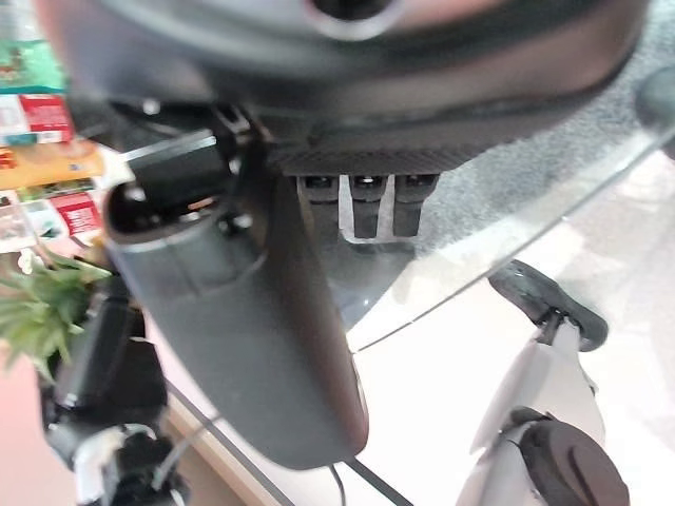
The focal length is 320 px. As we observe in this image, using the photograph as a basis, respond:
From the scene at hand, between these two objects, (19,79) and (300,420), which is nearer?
(300,420)

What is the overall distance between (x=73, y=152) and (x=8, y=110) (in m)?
0.071

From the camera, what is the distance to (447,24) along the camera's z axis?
0.035 meters

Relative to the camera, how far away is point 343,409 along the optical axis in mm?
81

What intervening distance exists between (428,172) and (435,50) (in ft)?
0.147

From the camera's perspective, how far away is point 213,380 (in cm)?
6.3

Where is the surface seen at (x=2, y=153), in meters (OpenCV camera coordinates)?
(-0.377, -0.124, 0.352)

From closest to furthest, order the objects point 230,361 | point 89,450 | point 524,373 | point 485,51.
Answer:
point 485,51 < point 230,361 < point 89,450 < point 524,373

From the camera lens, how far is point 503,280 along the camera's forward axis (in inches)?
22.42

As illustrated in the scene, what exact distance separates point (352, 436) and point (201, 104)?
0.286ft

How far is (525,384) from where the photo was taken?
330 mm

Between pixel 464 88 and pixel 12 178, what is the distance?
1.752 ft

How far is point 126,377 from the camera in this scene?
227 millimetres

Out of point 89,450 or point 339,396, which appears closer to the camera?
point 339,396

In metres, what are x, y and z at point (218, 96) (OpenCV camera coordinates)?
(-0.016, -0.023, 0.043)

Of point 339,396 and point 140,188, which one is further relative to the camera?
point 339,396

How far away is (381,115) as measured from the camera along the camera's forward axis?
4.4cm

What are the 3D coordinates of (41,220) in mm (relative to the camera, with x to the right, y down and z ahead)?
(-382, -54, 409)

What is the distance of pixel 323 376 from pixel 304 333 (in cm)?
1.4

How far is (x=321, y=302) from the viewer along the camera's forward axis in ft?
0.225

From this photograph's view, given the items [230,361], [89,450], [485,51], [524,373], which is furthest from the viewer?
[524,373]

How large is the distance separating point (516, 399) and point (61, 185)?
59.5cm

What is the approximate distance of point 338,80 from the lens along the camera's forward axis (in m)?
0.040
